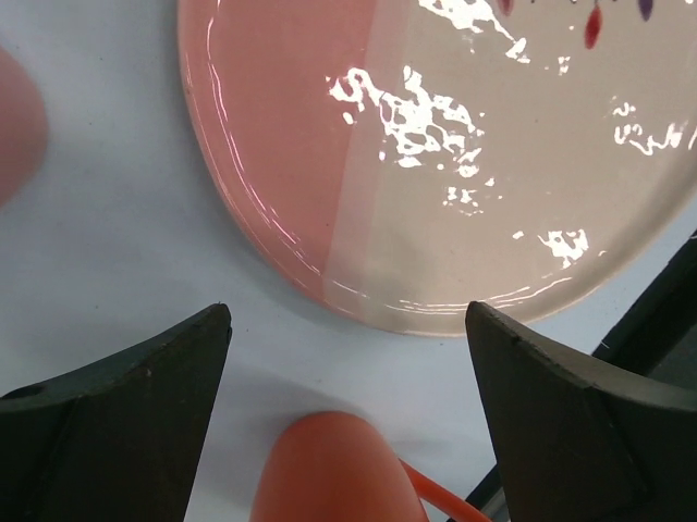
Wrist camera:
Is the distance from the camera to point (x=127, y=492) smaller than the distance from the camera to point (x=656, y=218)?
=> Yes.
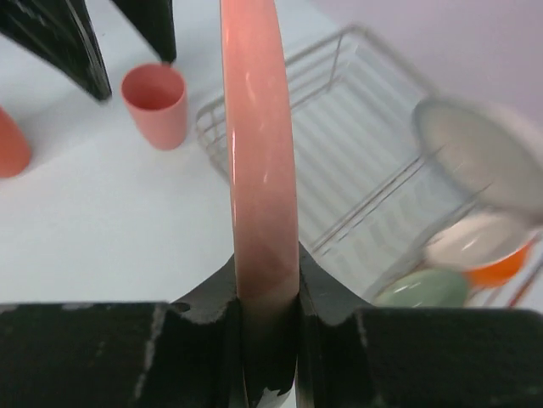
Is the distance from the camera to point (x=288, y=335) smaller than the distance from the camera to point (x=491, y=45)?
=> Yes.
